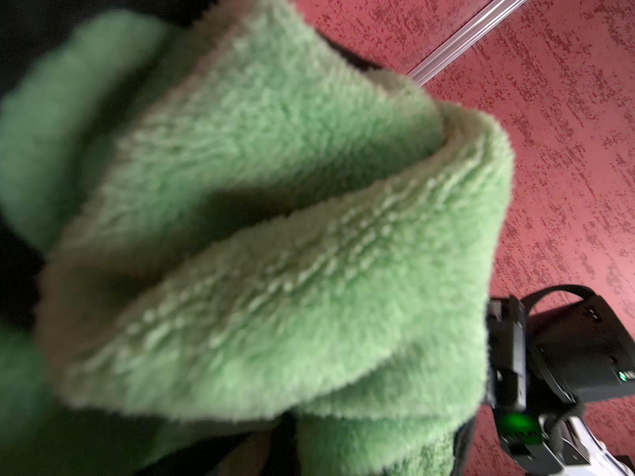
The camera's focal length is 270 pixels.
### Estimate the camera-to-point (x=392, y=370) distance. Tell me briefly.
2.1 inches.

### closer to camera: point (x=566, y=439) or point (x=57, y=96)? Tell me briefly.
Looks like point (x=57, y=96).

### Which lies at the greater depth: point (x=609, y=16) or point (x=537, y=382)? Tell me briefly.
Probably point (x=609, y=16).

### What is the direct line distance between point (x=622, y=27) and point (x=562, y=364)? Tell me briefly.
Around 26.7 inches, point to point.

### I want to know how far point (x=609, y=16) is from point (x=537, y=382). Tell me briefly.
About 27.3 inches, straight-line.

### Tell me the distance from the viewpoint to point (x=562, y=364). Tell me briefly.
It's about 7.6 inches away.

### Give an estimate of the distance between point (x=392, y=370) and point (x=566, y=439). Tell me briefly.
Somewhere around 11.6 inches.

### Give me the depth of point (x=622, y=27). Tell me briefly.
Close to 19.3 inches.

